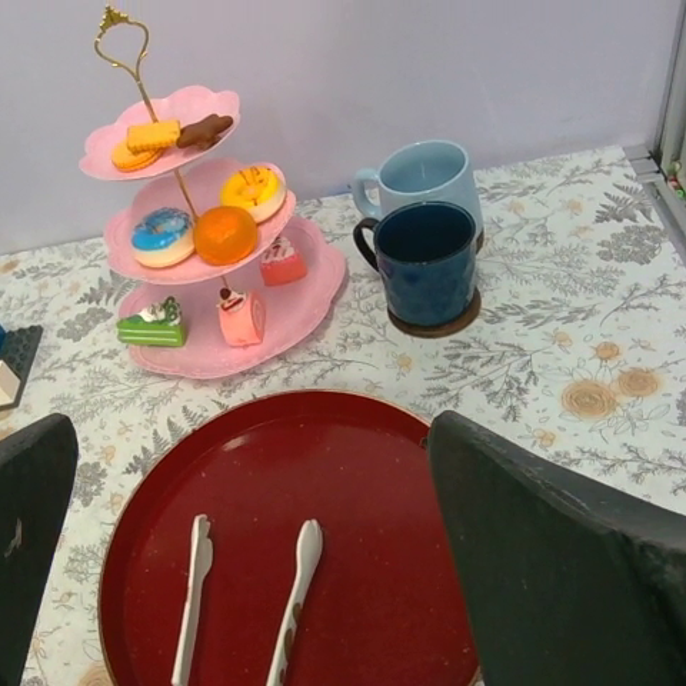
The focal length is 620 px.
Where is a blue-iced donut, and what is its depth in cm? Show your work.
Pixel: (162, 239)
Endpoints: (131, 240), (191, 235)
Apparent size = sqrt((191 - 131)^2 + (240 - 235)^2) = 60 px
Actual size ≈ 6.1 cm
Depth = focal length * actual size / apparent size = 620 * 6.1 / 60 = 63.0 cm
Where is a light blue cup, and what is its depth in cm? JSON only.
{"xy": [423, 175], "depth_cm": 64.0}
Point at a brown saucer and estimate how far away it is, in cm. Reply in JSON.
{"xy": [428, 332], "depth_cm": 59.1}
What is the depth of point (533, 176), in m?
0.710
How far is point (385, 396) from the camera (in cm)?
55.8
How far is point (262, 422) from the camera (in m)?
0.567
